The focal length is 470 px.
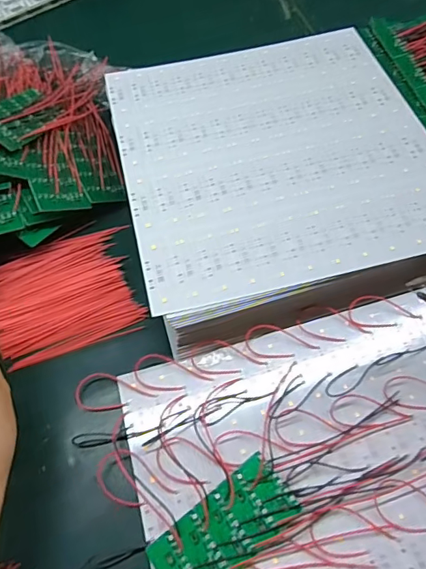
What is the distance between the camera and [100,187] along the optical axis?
45.1 cm

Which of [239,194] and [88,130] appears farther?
[88,130]

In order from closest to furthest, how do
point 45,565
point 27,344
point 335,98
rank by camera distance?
point 45,565
point 27,344
point 335,98

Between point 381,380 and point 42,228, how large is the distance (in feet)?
1.04

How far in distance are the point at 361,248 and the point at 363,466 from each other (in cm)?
16.2

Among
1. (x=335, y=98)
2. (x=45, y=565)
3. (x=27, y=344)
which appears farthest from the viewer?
(x=335, y=98)

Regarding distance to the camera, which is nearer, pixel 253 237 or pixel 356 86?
pixel 253 237

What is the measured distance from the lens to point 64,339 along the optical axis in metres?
0.40

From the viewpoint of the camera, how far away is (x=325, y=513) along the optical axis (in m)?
0.34

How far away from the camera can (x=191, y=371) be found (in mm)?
387

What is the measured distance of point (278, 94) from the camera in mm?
451

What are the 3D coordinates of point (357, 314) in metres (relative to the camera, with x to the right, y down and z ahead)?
(0.123, 0.025, 0.405)

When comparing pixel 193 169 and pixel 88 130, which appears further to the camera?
pixel 88 130

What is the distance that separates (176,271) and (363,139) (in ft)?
0.71

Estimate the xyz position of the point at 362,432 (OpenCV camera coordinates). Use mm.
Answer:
(113, 110, 366)

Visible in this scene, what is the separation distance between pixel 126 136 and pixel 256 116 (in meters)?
0.13

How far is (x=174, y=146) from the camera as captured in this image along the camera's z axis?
425mm

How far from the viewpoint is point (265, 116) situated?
0.44 m

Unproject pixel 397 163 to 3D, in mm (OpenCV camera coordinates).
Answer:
(165, -108, 411)

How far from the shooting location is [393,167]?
16.11 inches

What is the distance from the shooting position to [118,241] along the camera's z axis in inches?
17.43

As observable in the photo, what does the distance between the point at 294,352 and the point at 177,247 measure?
0.423 feet

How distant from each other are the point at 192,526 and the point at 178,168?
0.28m
